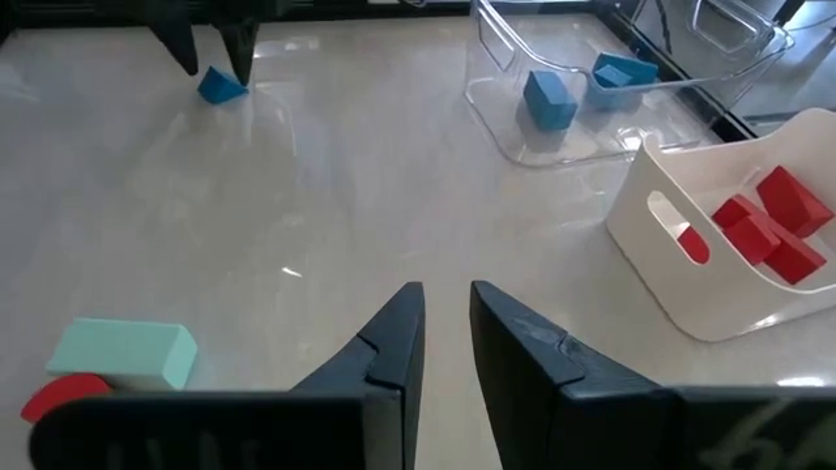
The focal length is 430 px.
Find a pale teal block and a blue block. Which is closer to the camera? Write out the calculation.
Pale teal block: pixel (140, 353), depth ≈ 22.5 cm
Blue block: pixel (218, 89), depth ≈ 39.6 cm
Compare the depths: 22.5 < 39.6
Answer: pale teal block
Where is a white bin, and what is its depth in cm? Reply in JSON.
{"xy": [724, 299], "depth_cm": 25.3}
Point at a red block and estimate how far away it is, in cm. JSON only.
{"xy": [797, 209], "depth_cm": 34.1}
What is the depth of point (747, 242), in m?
0.321
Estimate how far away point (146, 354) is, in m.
0.225
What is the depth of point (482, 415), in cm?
24.8
